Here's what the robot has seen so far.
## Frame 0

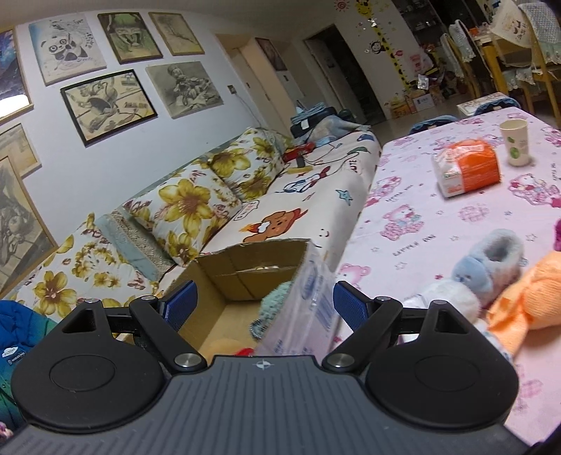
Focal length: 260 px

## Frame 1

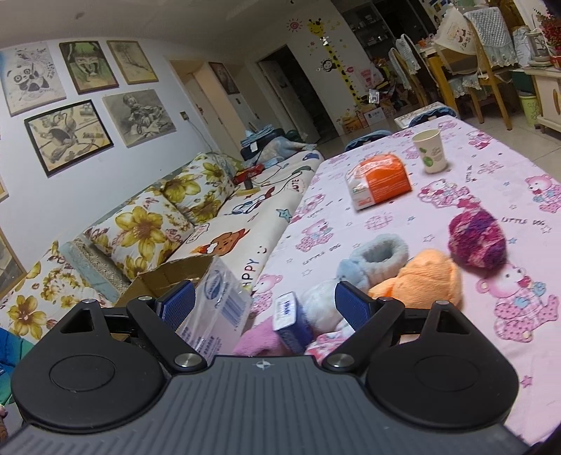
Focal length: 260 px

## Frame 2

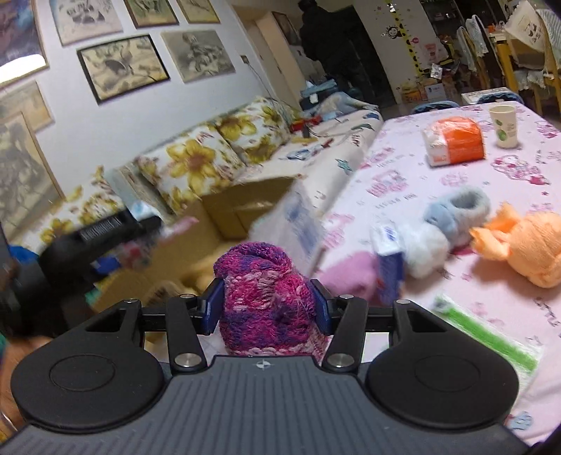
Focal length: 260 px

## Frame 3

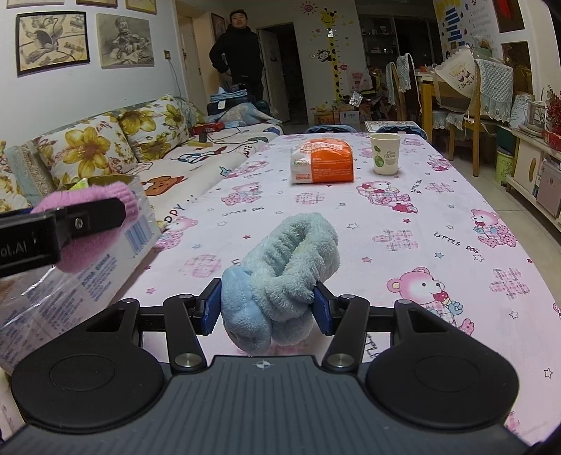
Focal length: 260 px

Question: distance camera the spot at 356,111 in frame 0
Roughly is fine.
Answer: 402 cm

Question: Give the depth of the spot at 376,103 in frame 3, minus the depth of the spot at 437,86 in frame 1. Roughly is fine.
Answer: 190 cm

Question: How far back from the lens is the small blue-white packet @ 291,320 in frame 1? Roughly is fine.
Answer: 23 cm

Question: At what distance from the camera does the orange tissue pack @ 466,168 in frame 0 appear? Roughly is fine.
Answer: 33 cm

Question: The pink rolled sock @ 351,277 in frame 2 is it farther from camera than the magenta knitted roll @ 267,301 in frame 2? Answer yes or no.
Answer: yes

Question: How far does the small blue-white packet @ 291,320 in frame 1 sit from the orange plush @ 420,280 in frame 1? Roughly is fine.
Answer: 12 cm

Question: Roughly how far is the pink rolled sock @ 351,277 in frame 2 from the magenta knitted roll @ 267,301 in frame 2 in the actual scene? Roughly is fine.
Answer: 12 cm

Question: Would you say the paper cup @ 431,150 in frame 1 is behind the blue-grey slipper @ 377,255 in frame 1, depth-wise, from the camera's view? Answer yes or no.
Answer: yes

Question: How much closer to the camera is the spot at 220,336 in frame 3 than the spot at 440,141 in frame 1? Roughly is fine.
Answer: 19 cm

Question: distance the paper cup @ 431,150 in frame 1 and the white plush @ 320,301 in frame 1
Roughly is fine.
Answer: 38 cm

